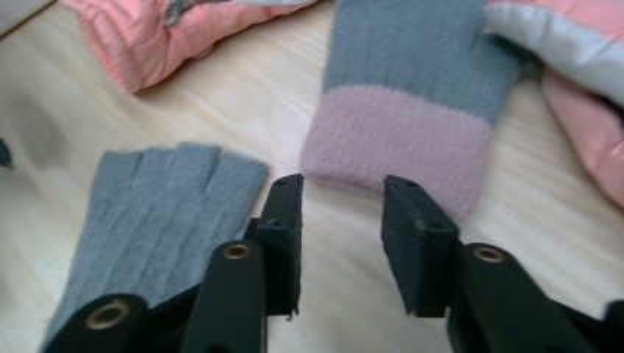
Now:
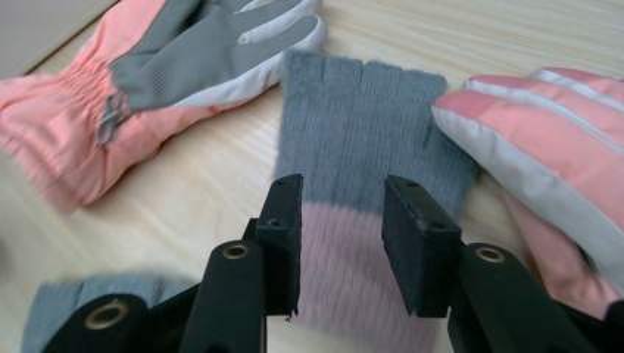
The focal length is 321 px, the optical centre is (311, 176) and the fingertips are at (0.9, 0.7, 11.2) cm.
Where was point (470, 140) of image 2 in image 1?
[522, 25]
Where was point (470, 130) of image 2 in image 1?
[524, 14]
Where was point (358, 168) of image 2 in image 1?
[409, 60]
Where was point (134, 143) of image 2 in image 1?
[195, 32]
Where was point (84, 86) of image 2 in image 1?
out of view
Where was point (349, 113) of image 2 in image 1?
[399, 20]
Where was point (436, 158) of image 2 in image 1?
[481, 59]
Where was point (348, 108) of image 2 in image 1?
[398, 15]
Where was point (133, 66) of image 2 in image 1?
out of view
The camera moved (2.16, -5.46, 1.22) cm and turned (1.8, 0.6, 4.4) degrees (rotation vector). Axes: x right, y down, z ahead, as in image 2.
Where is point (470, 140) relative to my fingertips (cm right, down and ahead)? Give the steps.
In image 1: (522, 25)
Lens distortion: small
Corrected for the turn = (522, 25) rotated by (-1.8, -0.6, -4.4) degrees = (503, 23)
Parallax in y = 23 - 140 = -117 px
Pixels from centre = 23 - 176 = -153 px
Depth = (focal length * move down - pixels from centre * move ahead) / parallax = (321 * (-5.46) - (-153) * 1.22) / (-117) = (-1752.66 - (-186.66)) / (-117) = -1566 / (-117) = 13.4 cm
Right of the camera = (x - centre x) * depth / focal length = (470 - 311) * 13.4 / 321 = 6.6 cm
Down from the camera = (y - centre y) * depth / focal length = (140 - 176) * 13.4 / 321 = -1.5 cm
Offset = (right, down, depth) - fingertips = (6.6, -1.5, 13.4) - (0.9, 0.7, 11.2) = (5.7, -2.2, 2.2) cm
If I closed now, would that point be between the fingertips? no
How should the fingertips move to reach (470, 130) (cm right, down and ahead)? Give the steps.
In image 1: (524, 14)
Lens distortion: small
Corrected for the turn = (524, 14) rotated by (-1.8, -0.6, -4.4) degrees = (504, 12)
Parallax in y = 12 - 130 = -118 px
Pixels from centre = 12 - 176 = -164 px
Depth = (focal length * move down - pixels from centre * move ahead) / parallax = (321 * (-5.46) - (-164) * 1.22) / (-118) = (-1752.66 - (-200.08)) / (-118) = -1552.58 / (-118) = 13.2 cm
Right of the camera = (x - centre x) * depth / focal length = (470 - 311) * 13.2 / 321 = 6.5 cm
Down from the camera = (y - centre y) * depth / focal length = (130 - 176) * 13.2 / 321 = -1.9 cm
Offset = (right, down, depth) - fingertips = (6.5, -1.9, 13.2) - (0.9, 0.7, 11.2) = (5.6, -2.6, 2.0) cm
If I closed now, would that point be between the fingertips? no
